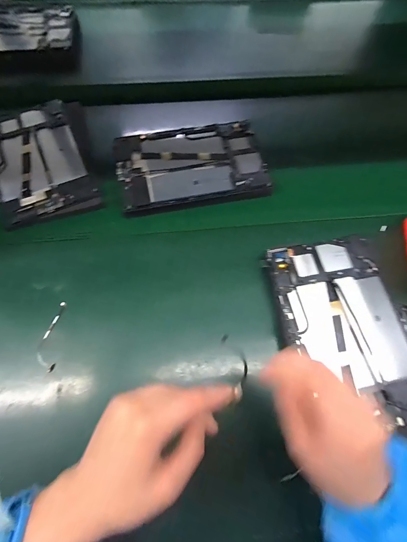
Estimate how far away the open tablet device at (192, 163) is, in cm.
46.4
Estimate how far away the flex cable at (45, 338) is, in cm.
36.9
